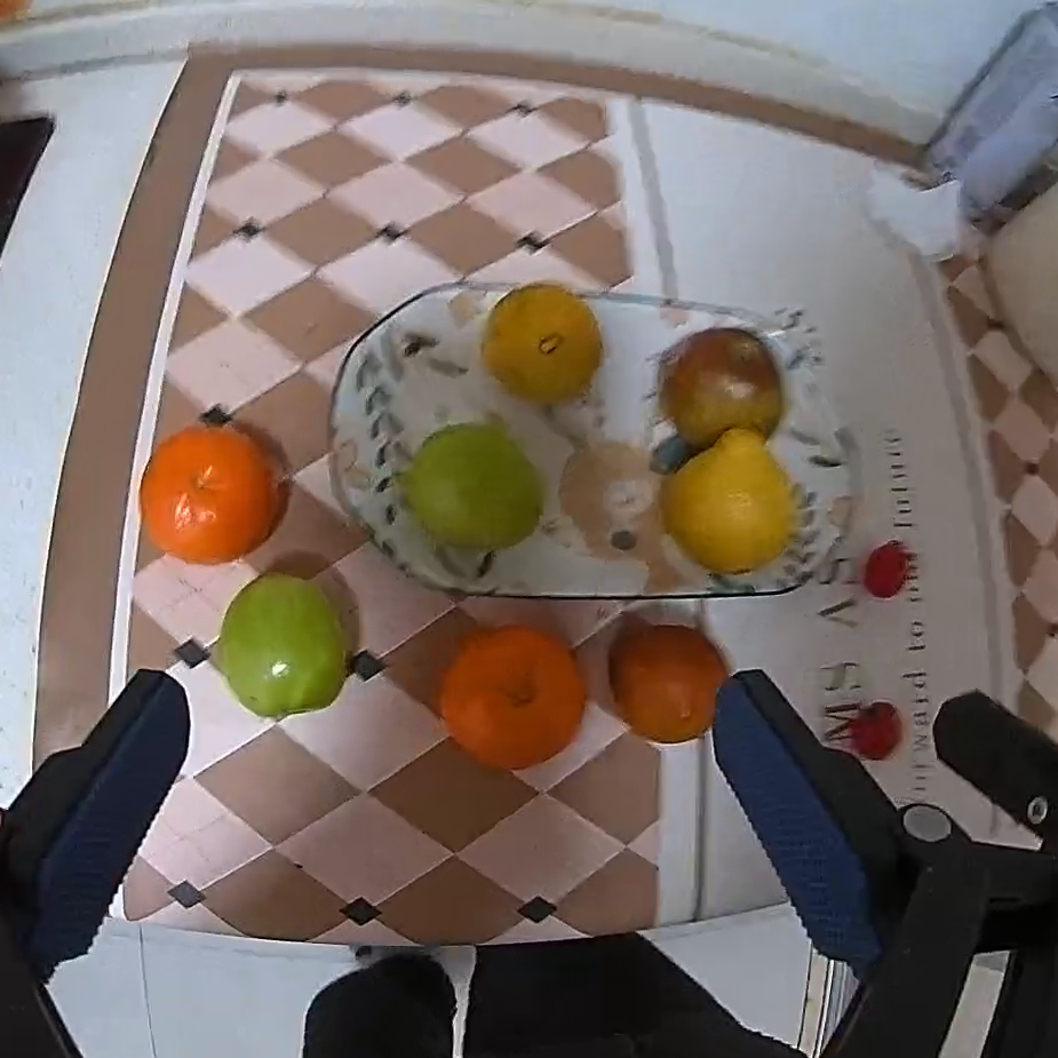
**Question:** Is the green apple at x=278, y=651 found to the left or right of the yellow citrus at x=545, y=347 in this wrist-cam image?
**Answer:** left

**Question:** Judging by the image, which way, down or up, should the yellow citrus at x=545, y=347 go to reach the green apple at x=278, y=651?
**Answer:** down

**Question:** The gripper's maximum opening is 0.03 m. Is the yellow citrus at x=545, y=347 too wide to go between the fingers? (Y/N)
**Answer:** Y

